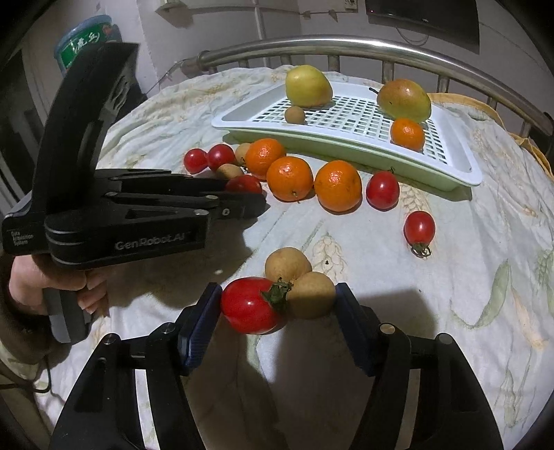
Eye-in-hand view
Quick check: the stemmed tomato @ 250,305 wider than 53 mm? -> no
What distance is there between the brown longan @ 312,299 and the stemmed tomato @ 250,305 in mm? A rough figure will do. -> 30 mm
